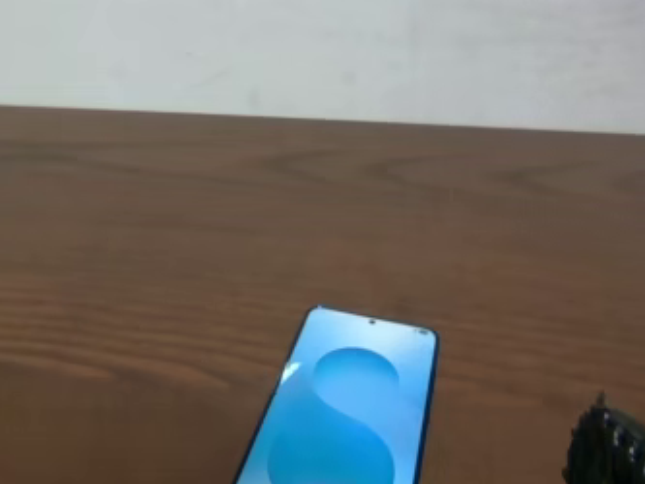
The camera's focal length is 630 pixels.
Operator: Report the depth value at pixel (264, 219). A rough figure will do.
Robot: 457 millimetres.
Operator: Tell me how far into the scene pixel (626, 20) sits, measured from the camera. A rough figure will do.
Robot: 565 millimetres.
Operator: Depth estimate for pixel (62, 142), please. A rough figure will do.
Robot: 543 millimetres.
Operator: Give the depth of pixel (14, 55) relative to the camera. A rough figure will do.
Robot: 575 millimetres.
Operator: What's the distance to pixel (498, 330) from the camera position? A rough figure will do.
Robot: 373 millimetres.
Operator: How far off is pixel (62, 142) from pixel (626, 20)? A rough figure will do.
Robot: 510 millimetres.
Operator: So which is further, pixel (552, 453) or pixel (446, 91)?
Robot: Pixel (446, 91).
